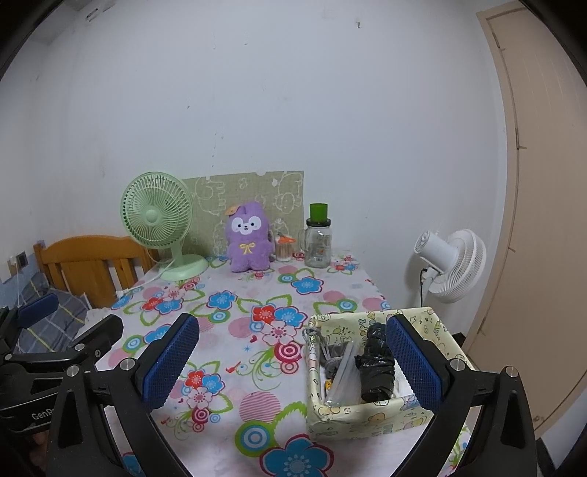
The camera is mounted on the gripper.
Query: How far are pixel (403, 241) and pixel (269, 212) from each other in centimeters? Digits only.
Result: 53
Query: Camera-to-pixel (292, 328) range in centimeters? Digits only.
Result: 42
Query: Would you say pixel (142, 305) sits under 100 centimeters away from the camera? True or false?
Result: true
